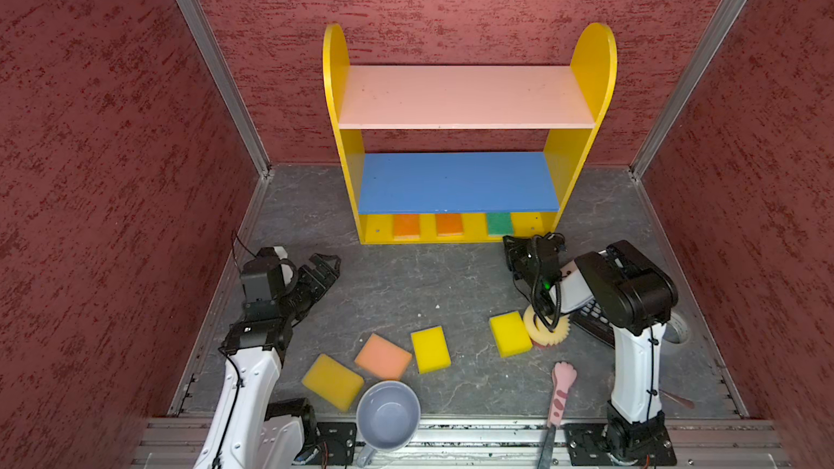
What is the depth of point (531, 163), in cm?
104.4
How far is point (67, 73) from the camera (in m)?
0.598
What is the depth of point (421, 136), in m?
1.174
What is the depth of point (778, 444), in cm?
76.9
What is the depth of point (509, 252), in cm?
94.4
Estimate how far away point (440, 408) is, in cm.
79.9
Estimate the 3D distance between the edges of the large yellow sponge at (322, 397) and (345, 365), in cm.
7.3
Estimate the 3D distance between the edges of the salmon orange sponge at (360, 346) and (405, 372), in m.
0.110
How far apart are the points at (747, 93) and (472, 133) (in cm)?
65.0
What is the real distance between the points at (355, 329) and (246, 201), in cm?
56.9
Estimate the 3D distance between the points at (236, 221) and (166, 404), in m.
0.479
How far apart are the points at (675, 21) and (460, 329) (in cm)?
87.9
